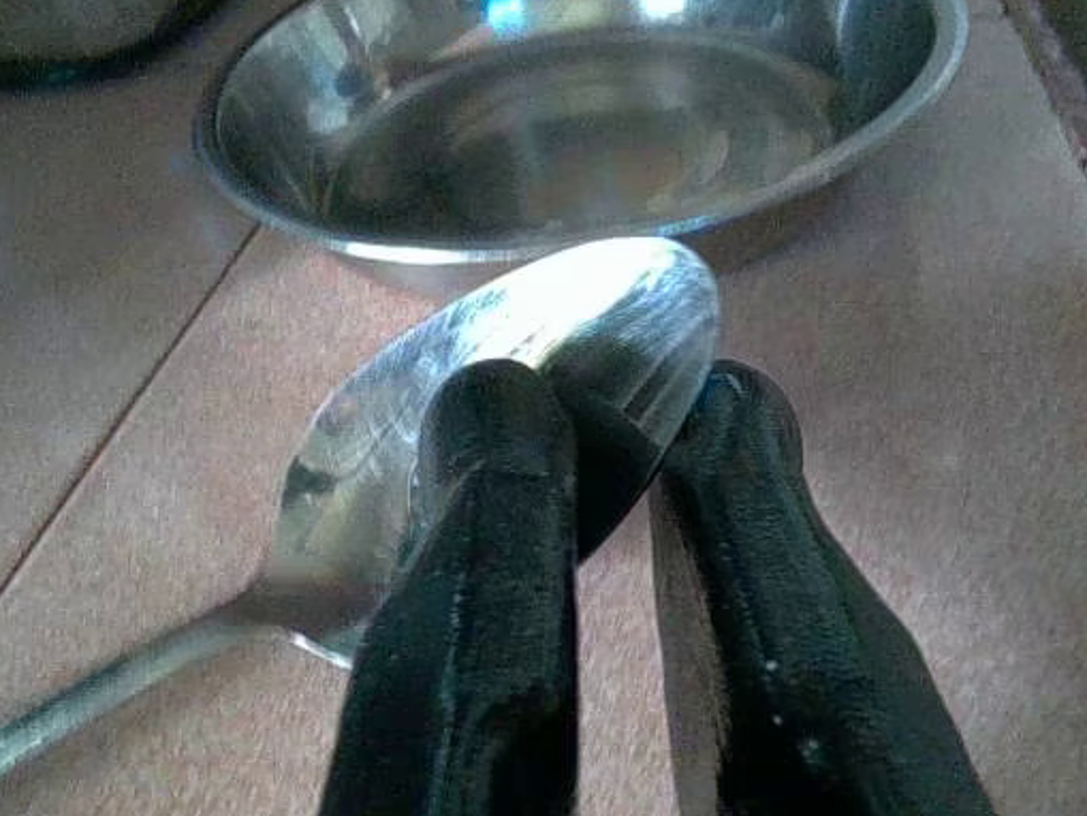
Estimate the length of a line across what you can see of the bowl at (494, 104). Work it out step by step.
Physical size ~ 15.2 cm
Edges: (196, 133), (959, 59)
Size in pixels = sqrt((959 - 196)**2 + (133 - 59)**2) = 767 px
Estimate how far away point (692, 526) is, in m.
0.07
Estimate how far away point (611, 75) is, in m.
0.23
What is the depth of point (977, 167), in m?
0.19
